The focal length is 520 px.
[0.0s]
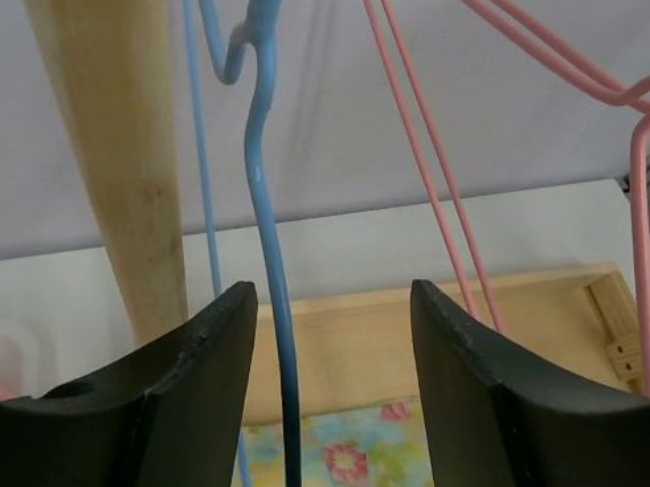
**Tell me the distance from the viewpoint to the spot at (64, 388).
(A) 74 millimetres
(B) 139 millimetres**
A

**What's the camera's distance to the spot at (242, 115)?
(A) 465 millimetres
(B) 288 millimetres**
A

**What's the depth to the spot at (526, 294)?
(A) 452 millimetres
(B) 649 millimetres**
B

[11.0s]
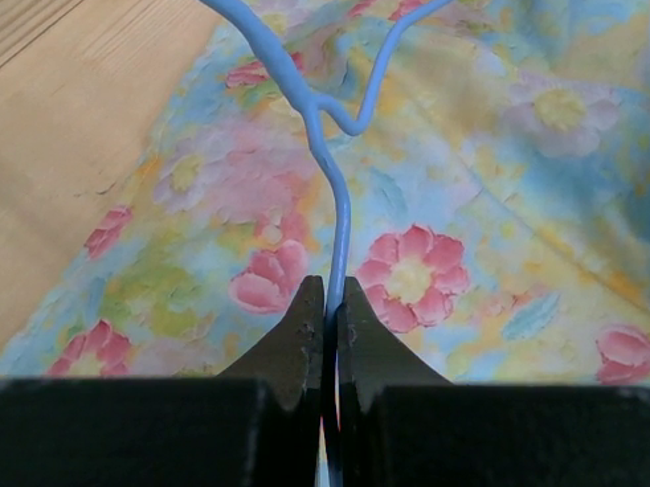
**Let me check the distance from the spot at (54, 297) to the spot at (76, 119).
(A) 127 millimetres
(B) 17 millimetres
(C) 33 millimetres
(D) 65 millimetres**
A

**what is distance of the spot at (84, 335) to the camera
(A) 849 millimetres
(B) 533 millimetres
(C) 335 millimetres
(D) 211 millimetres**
D

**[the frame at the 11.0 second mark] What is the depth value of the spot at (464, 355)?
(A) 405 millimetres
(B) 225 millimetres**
B

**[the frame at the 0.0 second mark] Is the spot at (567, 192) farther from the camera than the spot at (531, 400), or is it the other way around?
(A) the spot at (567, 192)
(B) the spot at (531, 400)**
A

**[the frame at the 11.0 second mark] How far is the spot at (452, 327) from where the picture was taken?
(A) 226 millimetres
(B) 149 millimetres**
A

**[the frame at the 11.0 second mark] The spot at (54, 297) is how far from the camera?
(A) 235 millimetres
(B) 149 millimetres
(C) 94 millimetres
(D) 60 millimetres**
A

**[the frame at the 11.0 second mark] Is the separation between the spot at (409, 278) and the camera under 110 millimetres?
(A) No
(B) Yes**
A

